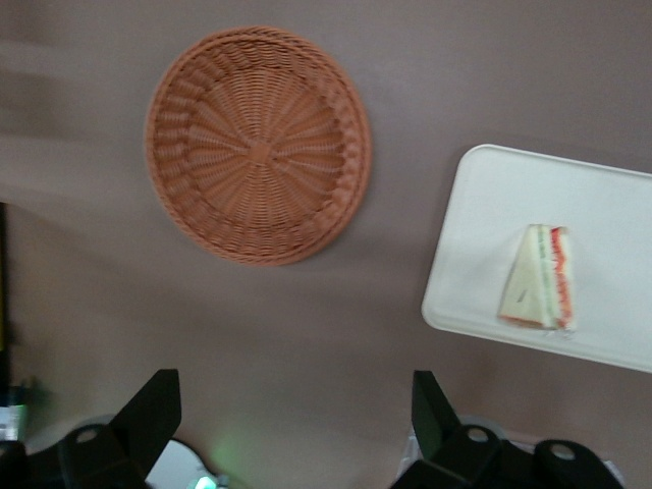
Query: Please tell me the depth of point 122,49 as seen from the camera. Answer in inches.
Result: 21.1 in
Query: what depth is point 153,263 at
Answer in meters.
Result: 0.611 m
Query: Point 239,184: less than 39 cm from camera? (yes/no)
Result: No
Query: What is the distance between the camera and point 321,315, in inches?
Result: 23.7 in
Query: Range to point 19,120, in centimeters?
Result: 57.7 cm
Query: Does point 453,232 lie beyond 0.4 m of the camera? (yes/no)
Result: Yes
